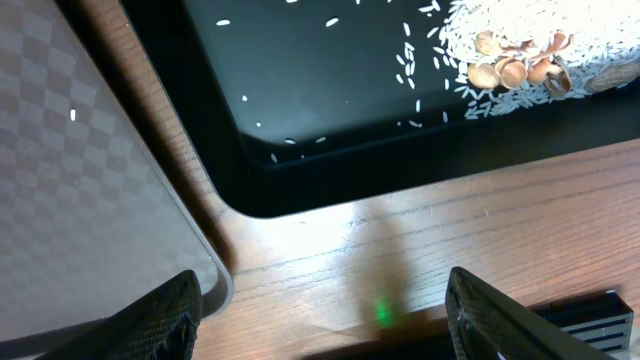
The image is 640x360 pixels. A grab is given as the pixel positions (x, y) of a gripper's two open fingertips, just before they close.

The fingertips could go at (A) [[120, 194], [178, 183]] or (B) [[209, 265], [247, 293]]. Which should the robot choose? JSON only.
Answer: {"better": "B", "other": "slips"}

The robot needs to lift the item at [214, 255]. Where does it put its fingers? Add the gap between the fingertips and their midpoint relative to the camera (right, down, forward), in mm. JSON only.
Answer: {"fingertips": [[187, 249], [247, 244]], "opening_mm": 45, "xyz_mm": [-73, 50, 239]}

